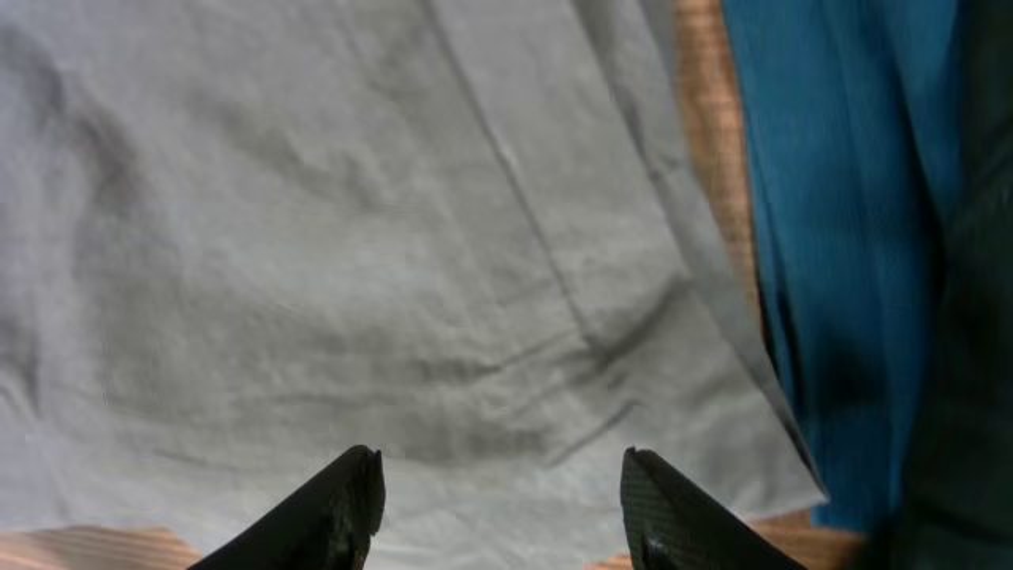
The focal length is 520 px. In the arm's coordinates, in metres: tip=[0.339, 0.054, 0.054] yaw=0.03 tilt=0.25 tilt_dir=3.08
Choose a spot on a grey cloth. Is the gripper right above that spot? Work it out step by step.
Grey cloth: pixel (360, 239)
Where the gripper would land: (557, 316)
Error right in the image ≈ -0.063 m
Error up in the image ≈ 0.018 m
Image right, in the arm's axes = (cos(yaw), sin(yaw)) = (cos(0.03), sin(0.03)) = (1.000, 0.030)
Image up, in the arm's axes = (-sin(yaw), cos(yaw)) = (-0.030, 1.000)
Move = error right · image right + error up · image up = -0.063 · (1.000, 0.030) + 0.018 · (-0.030, 1.000) = (-0.064, 0.016) m
Target = tip + move = (0.339, 0.054) + (-0.064, 0.016) = (0.275, 0.070) m
Length of the move = √((-0.064)² + 0.016²) = 0.066 m
Lined up (within 0.02 m)? 0.066 ≥ 0.02, so no
